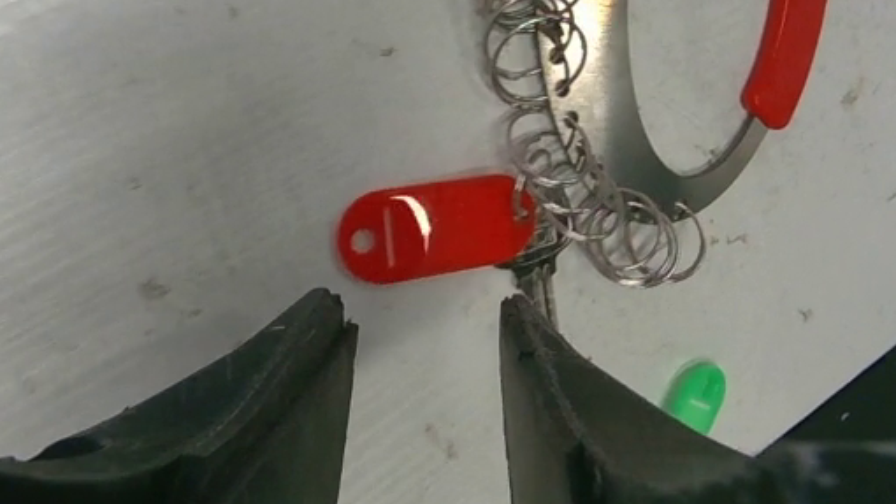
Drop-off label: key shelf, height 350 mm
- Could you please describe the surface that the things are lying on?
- They are lying on a pale grey, scuffed surface with small dark marks.
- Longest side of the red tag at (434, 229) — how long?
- 50 mm
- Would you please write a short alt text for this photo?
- A gripper's two dark fingers reach towards a key tag attached to a metal holder with many rings.
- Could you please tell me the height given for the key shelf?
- 350 mm
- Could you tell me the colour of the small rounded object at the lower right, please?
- Bright green
